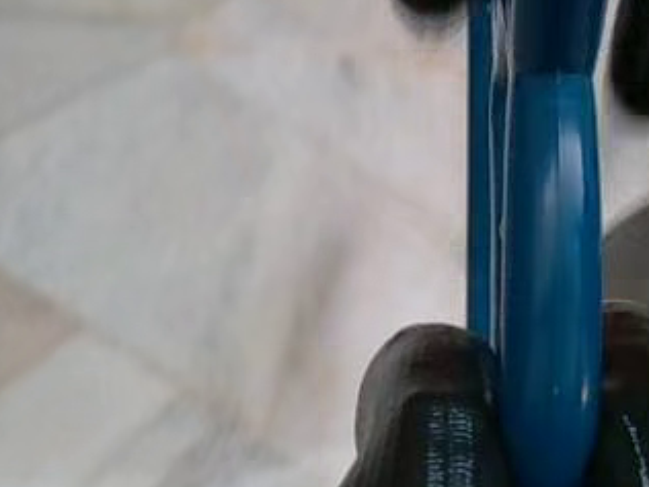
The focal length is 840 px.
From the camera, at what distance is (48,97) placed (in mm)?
971

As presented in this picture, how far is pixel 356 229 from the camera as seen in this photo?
93.6 cm

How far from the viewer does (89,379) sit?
0.84m

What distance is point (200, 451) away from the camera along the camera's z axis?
806 mm

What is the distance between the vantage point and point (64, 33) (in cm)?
101.0

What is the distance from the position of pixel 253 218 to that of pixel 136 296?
0.15m

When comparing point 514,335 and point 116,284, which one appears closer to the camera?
point 514,335

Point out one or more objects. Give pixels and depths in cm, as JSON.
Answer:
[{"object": "blue bar", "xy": [555, 233], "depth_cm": 7.3}]

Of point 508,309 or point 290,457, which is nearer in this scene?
point 508,309

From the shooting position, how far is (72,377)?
837mm

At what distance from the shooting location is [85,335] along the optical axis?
857 millimetres

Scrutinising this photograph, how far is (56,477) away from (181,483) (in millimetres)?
109

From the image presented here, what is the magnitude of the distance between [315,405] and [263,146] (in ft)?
1.00

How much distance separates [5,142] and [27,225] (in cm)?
9.9

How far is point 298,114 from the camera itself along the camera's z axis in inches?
39.26

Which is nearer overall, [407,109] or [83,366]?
[83,366]

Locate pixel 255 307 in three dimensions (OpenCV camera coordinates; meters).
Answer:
(-0.068, 0.067, 0.882)

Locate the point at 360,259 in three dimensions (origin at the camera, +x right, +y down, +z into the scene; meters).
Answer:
(0.040, 0.019, 0.918)
